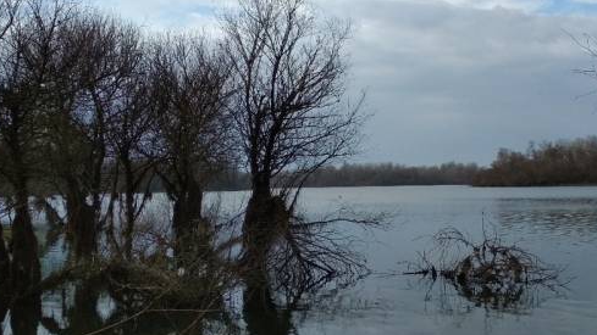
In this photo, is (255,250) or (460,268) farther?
(460,268)

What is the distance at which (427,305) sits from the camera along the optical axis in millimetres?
18725

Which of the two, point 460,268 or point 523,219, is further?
point 523,219

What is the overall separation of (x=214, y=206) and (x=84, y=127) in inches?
183

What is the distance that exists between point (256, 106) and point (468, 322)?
894cm

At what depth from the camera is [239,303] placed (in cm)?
1926

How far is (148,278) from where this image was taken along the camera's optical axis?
17.1 metres

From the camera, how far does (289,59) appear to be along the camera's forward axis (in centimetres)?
2135

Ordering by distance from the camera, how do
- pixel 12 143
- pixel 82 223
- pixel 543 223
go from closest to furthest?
pixel 12 143, pixel 82 223, pixel 543 223

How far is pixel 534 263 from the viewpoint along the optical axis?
21.9 meters

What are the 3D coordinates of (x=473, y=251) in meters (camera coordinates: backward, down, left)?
(-23.47, 2.87, -5.93)

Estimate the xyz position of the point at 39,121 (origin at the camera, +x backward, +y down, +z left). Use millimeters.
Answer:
(-19053, -1213, 6666)

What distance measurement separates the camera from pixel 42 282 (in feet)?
62.8

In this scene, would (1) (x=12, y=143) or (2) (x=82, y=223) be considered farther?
(2) (x=82, y=223)

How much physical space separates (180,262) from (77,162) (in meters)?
6.56

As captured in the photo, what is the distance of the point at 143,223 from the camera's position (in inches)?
870

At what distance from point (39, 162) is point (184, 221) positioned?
507 centimetres

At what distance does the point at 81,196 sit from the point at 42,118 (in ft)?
10.6

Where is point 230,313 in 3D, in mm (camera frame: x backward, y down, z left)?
(-18081, 3692, 1697)

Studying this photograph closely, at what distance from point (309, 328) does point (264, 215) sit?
4.63m

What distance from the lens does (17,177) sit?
18.1 metres

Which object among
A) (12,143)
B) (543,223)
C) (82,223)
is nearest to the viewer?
(12,143)

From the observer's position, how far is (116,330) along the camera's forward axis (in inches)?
622
